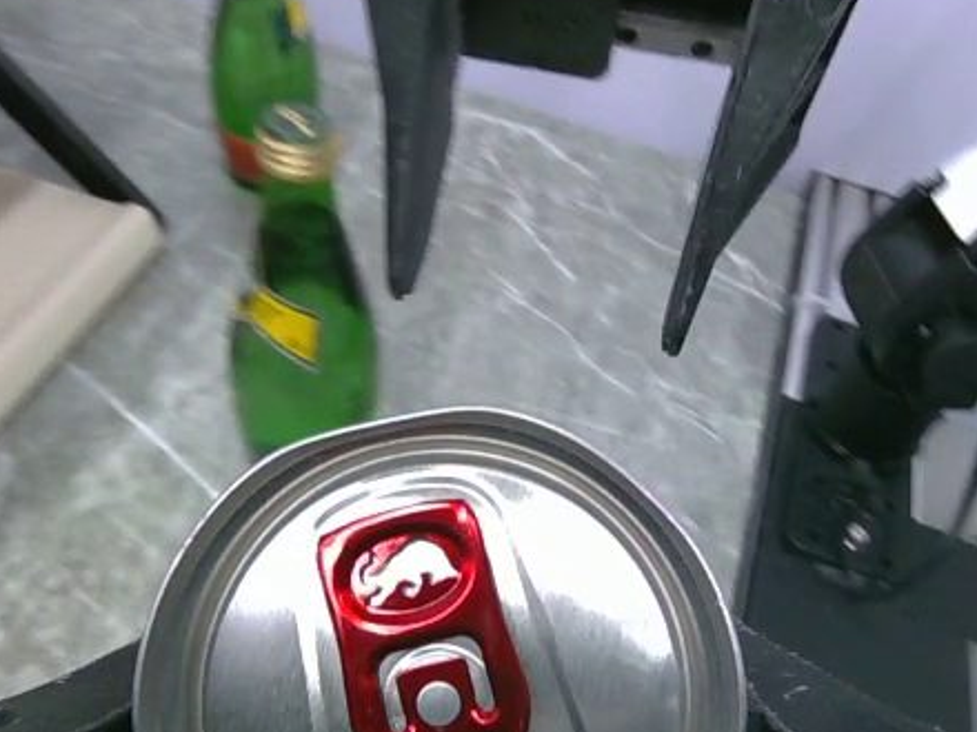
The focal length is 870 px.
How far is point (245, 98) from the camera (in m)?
0.518
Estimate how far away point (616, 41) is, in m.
0.222
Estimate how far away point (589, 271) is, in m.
0.579
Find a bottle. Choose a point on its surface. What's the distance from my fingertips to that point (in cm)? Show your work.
Where the fingertips would meet: pixel (482, 572), depth ~ 14.9 cm
Bottle: pixel (265, 54), depth ~ 50.3 cm
Forward = object depth - fingertip depth = 50.3 - 14.9 = 35.4 cm
Right of the fingertips ~ -14.1 cm
Down from the fingertips ~ -26.0 cm
Total distance = sqrt(forward**2 + right**2 + down**2) = sqrt(35.4**2 + (-14.1)**2 + (-26.0)**2) = 46.1 cm
